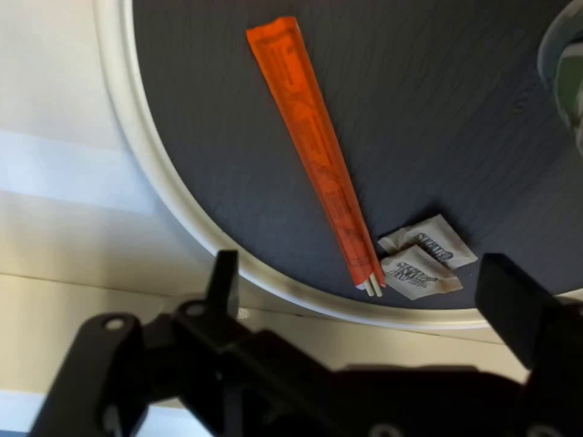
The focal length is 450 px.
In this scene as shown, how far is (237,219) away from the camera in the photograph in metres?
0.312

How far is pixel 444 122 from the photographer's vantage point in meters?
0.260

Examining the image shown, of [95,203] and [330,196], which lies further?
[95,203]

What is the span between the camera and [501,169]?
285 mm

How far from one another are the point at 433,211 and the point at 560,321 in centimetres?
20.0

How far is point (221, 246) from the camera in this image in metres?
0.322

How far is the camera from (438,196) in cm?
29.9

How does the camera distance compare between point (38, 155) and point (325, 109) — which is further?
point (38, 155)

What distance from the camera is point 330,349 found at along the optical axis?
16.81 inches

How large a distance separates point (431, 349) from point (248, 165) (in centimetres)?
29.2

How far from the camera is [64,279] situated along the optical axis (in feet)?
1.283

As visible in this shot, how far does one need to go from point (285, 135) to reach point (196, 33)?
75 mm

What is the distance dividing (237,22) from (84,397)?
7.45 inches

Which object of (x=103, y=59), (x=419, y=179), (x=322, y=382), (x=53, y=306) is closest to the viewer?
(x=322, y=382)

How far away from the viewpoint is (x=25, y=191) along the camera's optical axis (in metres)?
0.318

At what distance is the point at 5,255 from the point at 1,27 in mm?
207

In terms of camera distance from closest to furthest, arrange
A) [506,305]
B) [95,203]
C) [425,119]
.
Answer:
[506,305], [425,119], [95,203]

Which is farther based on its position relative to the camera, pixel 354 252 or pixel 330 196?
pixel 354 252

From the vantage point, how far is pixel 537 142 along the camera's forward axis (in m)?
0.270

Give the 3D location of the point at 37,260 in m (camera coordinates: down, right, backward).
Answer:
(0.036, -0.217, -0.372)

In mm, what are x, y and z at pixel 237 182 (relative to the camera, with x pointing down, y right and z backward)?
(-24, -35, -289)

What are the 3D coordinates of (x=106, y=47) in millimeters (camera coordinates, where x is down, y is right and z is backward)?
(-85, -92, -220)

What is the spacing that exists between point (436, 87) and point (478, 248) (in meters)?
0.143
